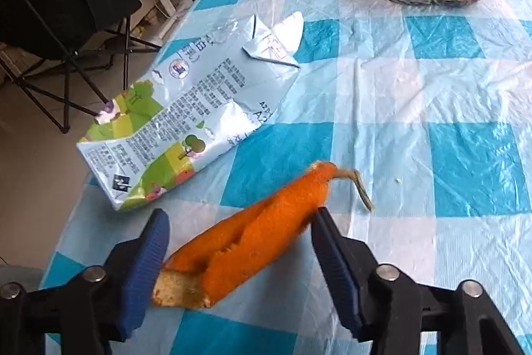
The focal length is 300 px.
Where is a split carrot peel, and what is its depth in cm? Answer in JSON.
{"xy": [216, 262], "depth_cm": 10.7}
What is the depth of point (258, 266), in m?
0.11
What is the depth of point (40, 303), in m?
0.06
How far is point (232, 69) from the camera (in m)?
0.16
